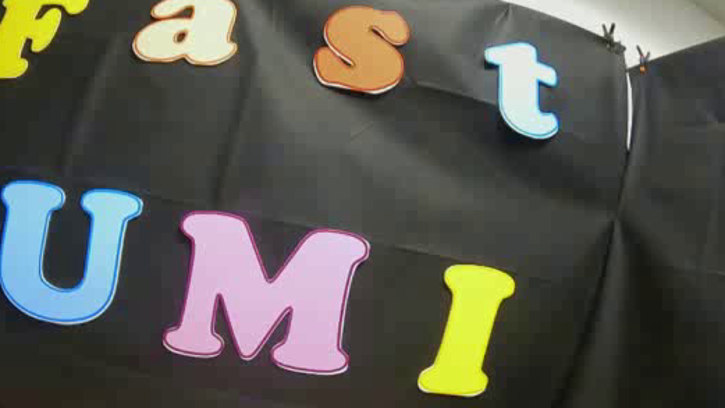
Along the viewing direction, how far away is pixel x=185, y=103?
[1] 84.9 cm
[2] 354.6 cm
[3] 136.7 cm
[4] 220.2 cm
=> 1
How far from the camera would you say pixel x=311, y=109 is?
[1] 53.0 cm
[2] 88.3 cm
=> 2
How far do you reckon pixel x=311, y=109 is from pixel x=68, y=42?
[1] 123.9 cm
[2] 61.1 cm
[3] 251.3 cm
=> 2
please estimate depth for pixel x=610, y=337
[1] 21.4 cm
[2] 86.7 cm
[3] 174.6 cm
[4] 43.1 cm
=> 2
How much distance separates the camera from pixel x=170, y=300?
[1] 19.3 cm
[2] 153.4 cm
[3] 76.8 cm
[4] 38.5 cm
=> 3
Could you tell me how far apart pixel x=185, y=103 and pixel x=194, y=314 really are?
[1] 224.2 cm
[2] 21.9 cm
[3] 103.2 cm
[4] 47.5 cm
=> 4
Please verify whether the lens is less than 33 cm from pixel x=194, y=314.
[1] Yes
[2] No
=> 2
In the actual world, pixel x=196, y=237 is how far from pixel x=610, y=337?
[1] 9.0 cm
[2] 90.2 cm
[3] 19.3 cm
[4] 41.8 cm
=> 2
